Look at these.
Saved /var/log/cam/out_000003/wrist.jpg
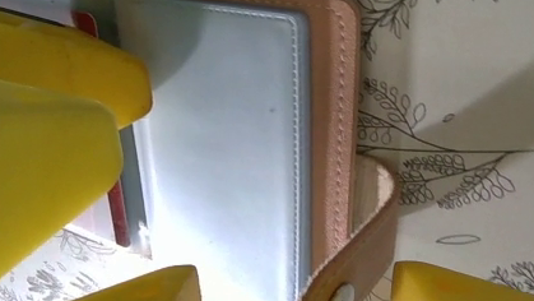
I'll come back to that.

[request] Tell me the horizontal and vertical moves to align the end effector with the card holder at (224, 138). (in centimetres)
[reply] 1.9 to the left / 0.3 up
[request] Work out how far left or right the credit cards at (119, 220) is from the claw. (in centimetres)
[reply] 6.1 to the left
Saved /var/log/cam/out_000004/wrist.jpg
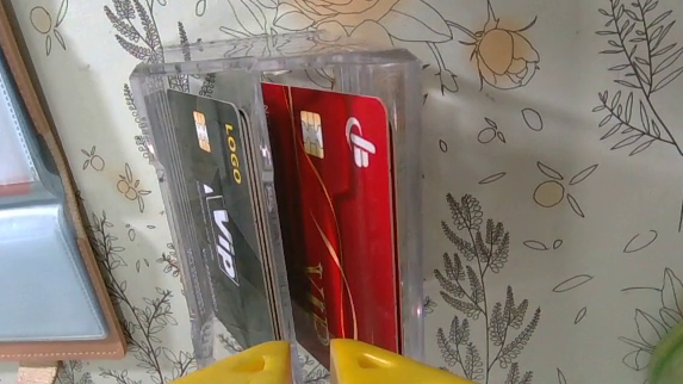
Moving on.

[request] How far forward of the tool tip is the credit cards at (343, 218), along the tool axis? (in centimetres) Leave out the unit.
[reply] 2.8
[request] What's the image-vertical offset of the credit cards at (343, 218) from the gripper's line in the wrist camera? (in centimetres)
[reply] 1.7 up
